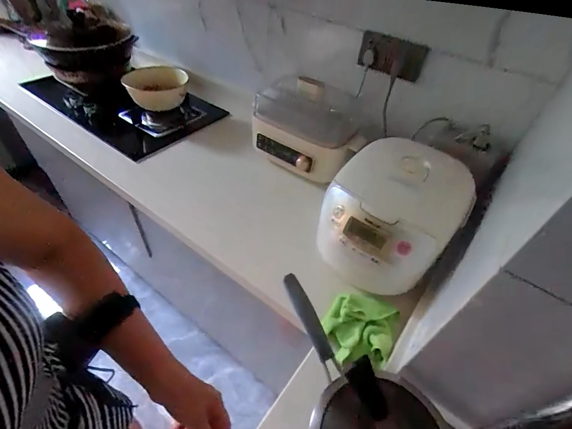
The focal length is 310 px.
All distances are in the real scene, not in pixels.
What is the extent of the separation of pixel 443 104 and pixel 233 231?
758 mm

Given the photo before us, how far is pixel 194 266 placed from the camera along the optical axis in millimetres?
1163

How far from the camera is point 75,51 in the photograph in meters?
1.18

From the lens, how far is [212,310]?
4.159ft

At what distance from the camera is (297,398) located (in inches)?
45.39

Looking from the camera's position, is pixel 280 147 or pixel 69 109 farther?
pixel 69 109

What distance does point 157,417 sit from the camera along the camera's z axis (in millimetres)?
1171

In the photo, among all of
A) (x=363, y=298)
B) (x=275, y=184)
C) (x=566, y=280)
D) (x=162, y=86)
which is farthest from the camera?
(x=162, y=86)

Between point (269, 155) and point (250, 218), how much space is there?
23.4 cm

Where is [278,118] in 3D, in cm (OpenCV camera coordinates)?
(-1.9, -26.1, 84.6)

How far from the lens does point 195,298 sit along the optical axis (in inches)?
48.17

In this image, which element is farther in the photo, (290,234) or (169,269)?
(169,269)

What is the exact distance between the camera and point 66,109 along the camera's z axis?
3.843ft

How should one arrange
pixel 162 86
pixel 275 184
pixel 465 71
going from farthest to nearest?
pixel 162 86 > pixel 275 184 > pixel 465 71

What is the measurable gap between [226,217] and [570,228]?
947mm

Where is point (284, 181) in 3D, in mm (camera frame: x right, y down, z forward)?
(-6, -103, 971)

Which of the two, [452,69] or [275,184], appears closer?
[452,69]

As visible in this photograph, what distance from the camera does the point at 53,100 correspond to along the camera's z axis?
1188 mm

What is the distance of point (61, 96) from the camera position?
47.10 inches

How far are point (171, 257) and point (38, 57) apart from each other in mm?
910

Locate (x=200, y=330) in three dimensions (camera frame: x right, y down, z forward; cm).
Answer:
(-35.7, 48.6, 130.2)

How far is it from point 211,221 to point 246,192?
0.18 meters

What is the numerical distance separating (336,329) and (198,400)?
11.07 inches
